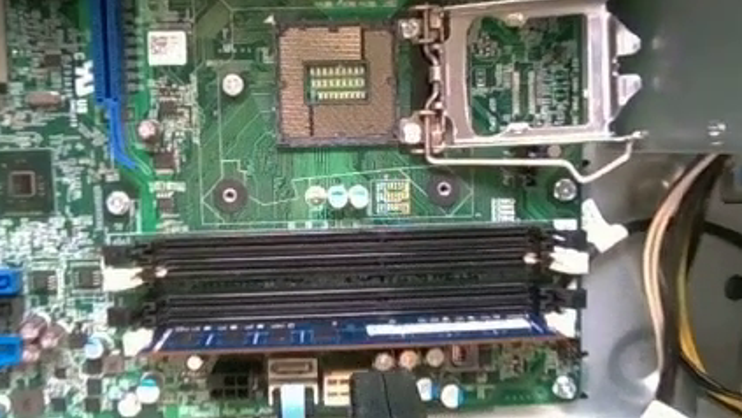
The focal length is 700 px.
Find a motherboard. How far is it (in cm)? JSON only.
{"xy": [174, 202], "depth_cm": 24.2}
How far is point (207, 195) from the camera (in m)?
0.243
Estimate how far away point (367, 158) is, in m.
0.244
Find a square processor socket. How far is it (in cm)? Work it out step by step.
Pixel: (337, 88)
Edge pixels: (335, 27), (339, 144)
Size in the image = sqrt((339 - 335)^2 + (144 - 27)^2) = 117 px
Physical size ≈ 4.0 cm
Distance from the camera = focal length * physical size / size in the image = 700 * 4.0 / 117 = 23.9 cm
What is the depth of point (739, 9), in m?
0.169
